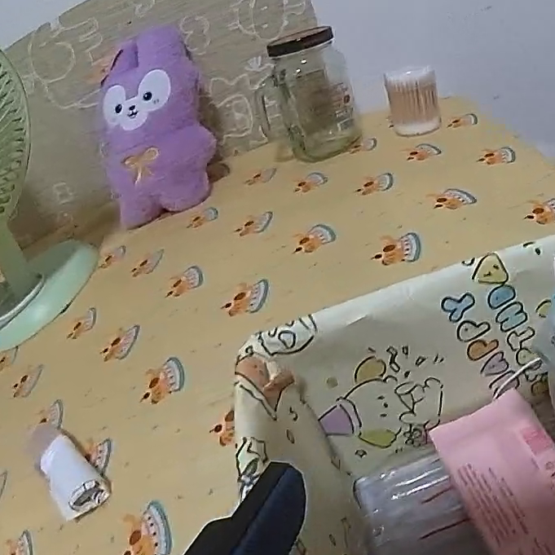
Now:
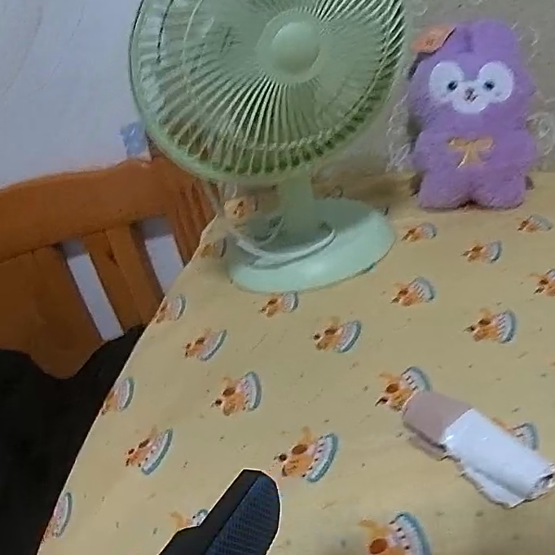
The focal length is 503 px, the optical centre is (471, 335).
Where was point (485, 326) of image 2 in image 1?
[115, 345]
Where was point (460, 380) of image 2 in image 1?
[81, 404]
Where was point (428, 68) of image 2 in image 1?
[102, 97]
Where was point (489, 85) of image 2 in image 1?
[148, 96]
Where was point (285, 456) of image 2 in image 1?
out of view
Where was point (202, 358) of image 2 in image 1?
out of view
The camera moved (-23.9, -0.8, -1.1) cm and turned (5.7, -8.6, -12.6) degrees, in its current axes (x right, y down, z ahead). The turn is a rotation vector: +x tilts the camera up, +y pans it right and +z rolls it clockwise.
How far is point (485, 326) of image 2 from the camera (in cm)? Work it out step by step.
Same point in image 1: (115, 345)
Lens distortion: too large to triangulate
Estimated depth ≈ 37.4 cm
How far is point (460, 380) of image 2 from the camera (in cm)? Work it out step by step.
Same point in image 1: (81, 404)
Lens distortion: too large to triangulate
Estimated depth ≈ 32.9 cm
